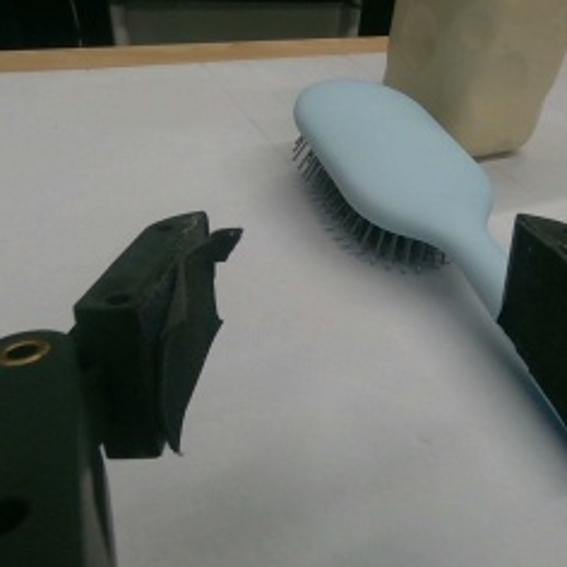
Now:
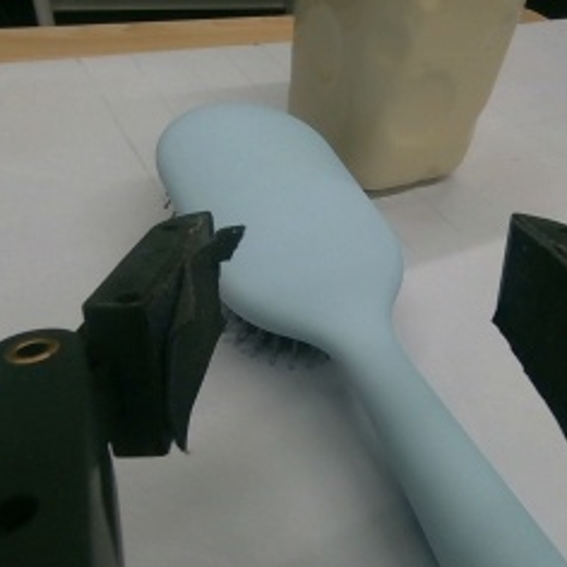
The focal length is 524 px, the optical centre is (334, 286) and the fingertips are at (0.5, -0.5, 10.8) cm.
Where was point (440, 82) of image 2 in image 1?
[516, 62]
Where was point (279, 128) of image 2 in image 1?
[388, 98]
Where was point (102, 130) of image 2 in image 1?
[229, 113]
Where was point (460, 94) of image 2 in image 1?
[531, 74]
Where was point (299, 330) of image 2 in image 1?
[419, 230]
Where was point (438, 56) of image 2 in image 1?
[516, 39]
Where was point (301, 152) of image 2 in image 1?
[406, 115]
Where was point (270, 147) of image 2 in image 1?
[383, 108]
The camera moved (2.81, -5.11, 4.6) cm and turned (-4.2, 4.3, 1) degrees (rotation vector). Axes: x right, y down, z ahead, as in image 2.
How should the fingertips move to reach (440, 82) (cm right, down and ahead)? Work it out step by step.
Match in image 1: (516, 62)
Lens distortion: small
With the camera's turn undone = (516, 62) rotated by (4.2, -4.3, -1) degrees = (474, 18)
Parallax in y = 18 − 82 = -64 px
Pixels from centre = 18 − 286 = -268 px
Depth = (focal length × move down − pixels from centre × move ahead) / parallax = (524 × (-5.11) − (-268) × 4.6) / (-64) = (-2677.64 − (-1232.8)) / (-64) = -1444.84 / (-64) = 22.6 cm
Right of the camera = (x − centre x) × depth / focal length = (440 − 334) × 22.6 / 524 = 4.6 cm
Down from the camera = (y − centre y) × depth / focal length = (82 − 286) × 22.6 / 524 = -8.8 cm
From the fingertips = (right, down, depth) − fingertips = (4.6, -8.8, 22.6) − (0.5, -0.5, 10.8) = (4.1, -8.3, 11.8) cm
If I closed now, would that point be between the fingertips? no
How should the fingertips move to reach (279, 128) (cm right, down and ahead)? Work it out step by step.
Match in image 1: (388, 98)
Lens distortion: small
With the camera's turn undone = (388, 98) rotated by (4.2, -4.3, -1) degrees = (346, 54)
Parallax in y = 54 − 128 = -74 px
Pixels from centre = 54 − 286 = -232 px
Depth = (focal length × move down − pixels from centre × move ahead) / parallax = (524 × (-5.11) − (-232) × 4.6) / (-74) = (-2677.64 − (-1067.2)) / (-74) = -1610.44 / (-74) = 21.8 cm
Right of the camera = (x − centre x) × depth / focal length = (279 − 334) × 21.8 / 524 = -2.3 cm
Down from the camera = (y − centre y) × depth / focal length = (128 − 286) × 21.8 / 524 = -6.6 cm
From the fingertips = (right, down, depth) − fingertips = (-2.3, -6.6, 21.8) − (0.5, -0.5, 10.8) = (-2.8, -6.1, 11.0) cm
If I closed now, would that point be between the fingertips? no
